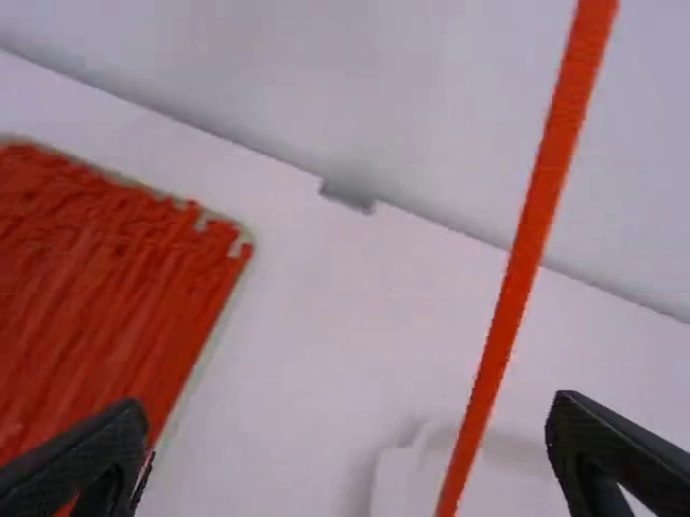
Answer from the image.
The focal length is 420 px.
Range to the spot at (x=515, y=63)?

The depth is 15.3 inches.

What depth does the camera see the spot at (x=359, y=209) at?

19.1 inches, roughly.

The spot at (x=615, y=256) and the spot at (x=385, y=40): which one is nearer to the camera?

The spot at (x=385, y=40) is closest.

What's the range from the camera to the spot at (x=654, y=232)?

The depth is 19.1 inches.

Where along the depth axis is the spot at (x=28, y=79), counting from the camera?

Its depth is about 17.4 inches.

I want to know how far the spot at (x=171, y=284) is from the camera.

It's 13.3 inches away.

